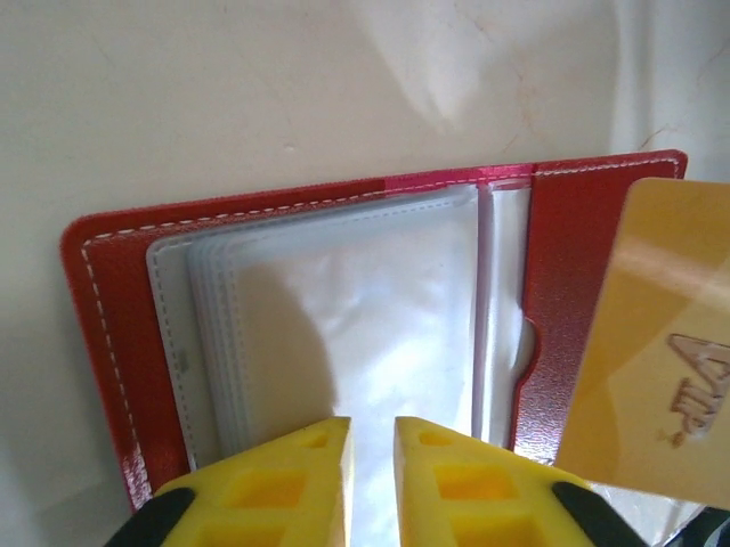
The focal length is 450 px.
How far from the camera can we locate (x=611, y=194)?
0.407 feet

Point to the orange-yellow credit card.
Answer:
(656, 354)

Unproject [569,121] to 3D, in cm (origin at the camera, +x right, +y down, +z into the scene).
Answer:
(5.5, -4.1, 12.0)

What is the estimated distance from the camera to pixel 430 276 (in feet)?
0.307

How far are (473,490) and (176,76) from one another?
0.266 feet

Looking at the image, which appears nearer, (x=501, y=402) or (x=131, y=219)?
(x=131, y=219)

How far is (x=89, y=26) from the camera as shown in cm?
6.3

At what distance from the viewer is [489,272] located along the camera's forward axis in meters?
0.109

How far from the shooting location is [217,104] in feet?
0.244

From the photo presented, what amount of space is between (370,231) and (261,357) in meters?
0.030

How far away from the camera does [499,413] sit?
128mm

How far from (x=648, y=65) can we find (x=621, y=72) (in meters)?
0.014

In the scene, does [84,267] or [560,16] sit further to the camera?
[560,16]

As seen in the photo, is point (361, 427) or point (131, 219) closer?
point (131, 219)

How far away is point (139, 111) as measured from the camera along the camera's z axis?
0.069 m

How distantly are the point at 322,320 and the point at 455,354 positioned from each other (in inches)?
1.48

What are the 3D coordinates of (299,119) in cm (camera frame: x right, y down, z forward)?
(-1.2, -2.8, 8.2)

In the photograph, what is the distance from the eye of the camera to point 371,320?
0.089 meters
